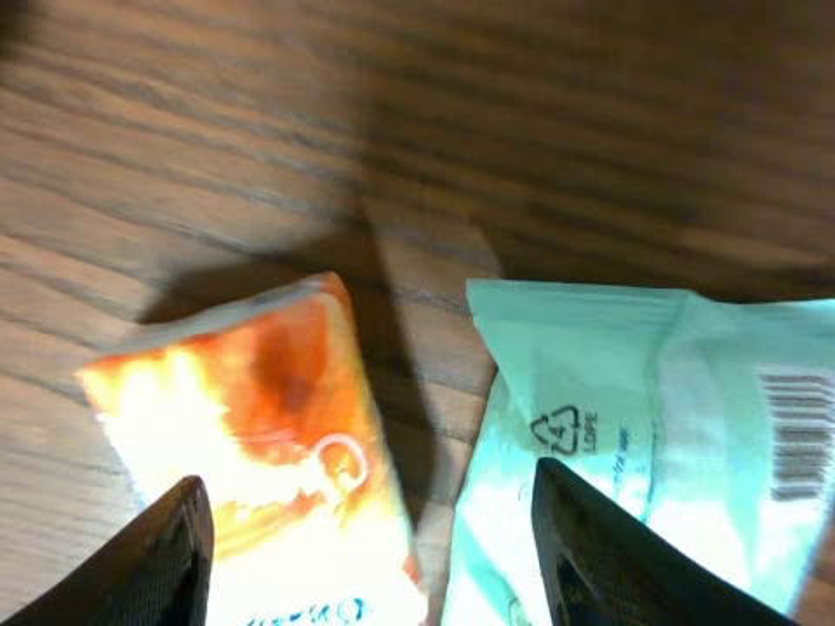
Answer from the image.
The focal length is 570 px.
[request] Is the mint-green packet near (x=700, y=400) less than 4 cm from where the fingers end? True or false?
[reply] False.
